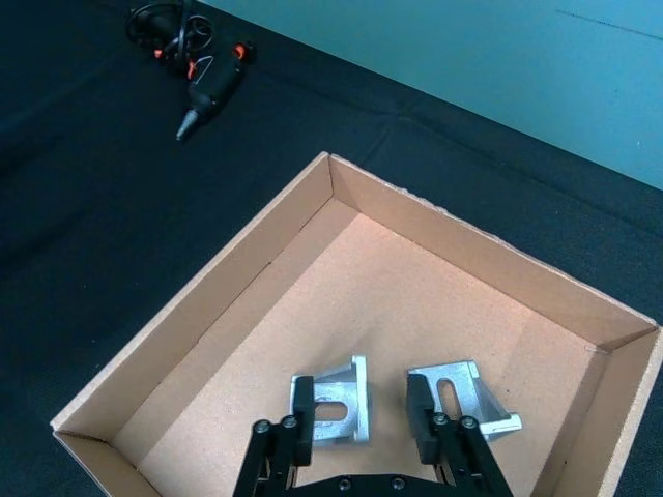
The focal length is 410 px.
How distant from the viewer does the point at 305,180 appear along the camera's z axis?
24.6 centimetres

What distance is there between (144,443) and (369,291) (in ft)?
0.48

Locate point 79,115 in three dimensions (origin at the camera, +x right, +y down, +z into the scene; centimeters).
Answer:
(-21.5, -11.5, 34.6)

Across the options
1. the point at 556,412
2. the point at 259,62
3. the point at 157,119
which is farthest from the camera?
the point at 259,62

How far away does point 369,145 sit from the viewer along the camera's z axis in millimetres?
309

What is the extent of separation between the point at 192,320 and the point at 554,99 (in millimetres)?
562

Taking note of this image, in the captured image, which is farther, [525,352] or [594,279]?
[594,279]

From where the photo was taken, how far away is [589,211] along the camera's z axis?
10.54 inches

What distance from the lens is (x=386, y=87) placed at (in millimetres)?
342

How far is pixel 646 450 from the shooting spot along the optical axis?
19.6 centimetres

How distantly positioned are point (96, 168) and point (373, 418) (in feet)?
0.90

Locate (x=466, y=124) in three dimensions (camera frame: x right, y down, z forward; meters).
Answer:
(0.105, -0.096, 0.314)

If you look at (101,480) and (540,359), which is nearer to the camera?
(101,480)

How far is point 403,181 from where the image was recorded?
29.0 centimetres

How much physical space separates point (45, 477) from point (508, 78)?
25.59 inches

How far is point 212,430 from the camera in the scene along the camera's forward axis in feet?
0.69

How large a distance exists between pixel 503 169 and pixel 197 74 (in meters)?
0.25

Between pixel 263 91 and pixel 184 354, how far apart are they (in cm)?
23.1

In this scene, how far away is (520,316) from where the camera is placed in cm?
23.3

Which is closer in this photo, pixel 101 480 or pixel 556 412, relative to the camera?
pixel 101 480

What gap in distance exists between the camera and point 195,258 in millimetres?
267

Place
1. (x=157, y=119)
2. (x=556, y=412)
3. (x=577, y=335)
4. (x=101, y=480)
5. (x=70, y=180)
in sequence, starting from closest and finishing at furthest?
(x=101, y=480) < (x=556, y=412) < (x=577, y=335) < (x=70, y=180) < (x=157, y=119)

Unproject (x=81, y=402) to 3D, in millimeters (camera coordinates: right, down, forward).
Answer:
(-113, 69, 182)
